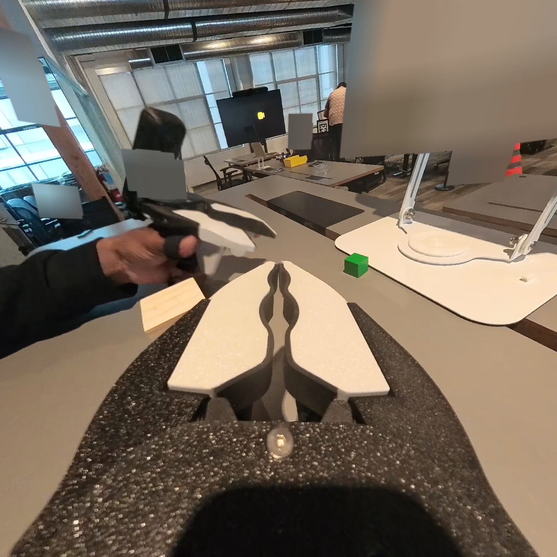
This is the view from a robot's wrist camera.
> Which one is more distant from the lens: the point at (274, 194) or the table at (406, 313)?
point at (274, 194)
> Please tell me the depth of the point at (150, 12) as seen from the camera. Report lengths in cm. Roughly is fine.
330
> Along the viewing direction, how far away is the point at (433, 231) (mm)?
313
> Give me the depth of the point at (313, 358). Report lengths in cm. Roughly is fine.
7
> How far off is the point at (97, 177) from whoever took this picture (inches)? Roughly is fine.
96
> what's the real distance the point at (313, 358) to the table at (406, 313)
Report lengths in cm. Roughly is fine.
19
